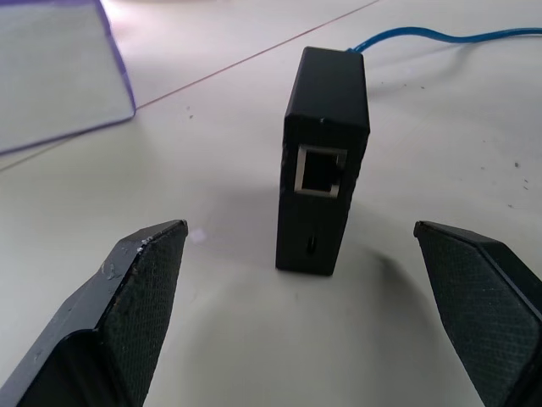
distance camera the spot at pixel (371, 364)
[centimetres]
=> 9.0
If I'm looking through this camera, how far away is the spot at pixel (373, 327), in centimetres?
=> 9.8
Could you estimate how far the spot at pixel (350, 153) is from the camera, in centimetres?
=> 8.2
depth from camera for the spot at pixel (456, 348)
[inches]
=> 3.2
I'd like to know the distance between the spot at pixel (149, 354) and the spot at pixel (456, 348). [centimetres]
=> 7.3
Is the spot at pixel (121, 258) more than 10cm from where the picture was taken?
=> No
